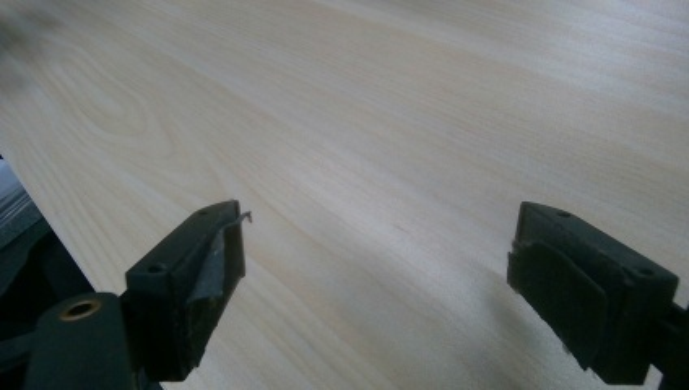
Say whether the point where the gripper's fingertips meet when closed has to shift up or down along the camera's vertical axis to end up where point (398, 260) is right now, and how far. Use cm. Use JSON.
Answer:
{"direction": "down", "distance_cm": 1.8}

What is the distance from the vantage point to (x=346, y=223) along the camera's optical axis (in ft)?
0.464

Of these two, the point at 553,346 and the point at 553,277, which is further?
the point at 553,346

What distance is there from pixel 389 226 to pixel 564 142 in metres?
0.077

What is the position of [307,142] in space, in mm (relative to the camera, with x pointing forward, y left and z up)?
(166, 17, 25)

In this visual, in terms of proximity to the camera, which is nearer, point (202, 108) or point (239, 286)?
point (239, 286)

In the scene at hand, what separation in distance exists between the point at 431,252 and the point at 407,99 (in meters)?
0.075

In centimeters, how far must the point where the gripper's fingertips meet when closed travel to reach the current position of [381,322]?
3.8

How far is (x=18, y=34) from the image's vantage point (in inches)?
11.15

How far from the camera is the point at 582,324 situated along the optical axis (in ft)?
0.232

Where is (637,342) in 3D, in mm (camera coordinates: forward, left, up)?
(64, -53, -27)

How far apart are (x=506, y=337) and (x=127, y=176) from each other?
0.609ft

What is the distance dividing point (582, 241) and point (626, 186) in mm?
75

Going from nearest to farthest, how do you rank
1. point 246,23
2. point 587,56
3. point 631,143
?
point 631,143 < point 587,56 < point 246,23

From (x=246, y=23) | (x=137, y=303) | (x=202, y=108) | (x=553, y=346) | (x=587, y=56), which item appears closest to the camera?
(x=137, y=303)

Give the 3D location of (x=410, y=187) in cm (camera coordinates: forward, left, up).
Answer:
(14.3, -2.7, 0.3)

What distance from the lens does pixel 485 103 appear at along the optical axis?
0.155m

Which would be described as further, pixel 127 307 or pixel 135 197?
pixel 135 197

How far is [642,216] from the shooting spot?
118mm

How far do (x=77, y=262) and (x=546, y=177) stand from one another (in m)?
0.206

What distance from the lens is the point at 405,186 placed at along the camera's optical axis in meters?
0.144

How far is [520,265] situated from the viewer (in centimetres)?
9.1

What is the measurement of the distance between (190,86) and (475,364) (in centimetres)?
19.9

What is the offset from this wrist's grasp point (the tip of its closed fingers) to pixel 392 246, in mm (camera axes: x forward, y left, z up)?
(21, -9, -13)

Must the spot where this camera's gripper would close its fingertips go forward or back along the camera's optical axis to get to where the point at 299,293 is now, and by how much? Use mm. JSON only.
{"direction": "forward", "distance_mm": 20}

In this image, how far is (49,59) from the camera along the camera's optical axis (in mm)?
256

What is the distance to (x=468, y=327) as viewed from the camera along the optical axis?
114 millimetres
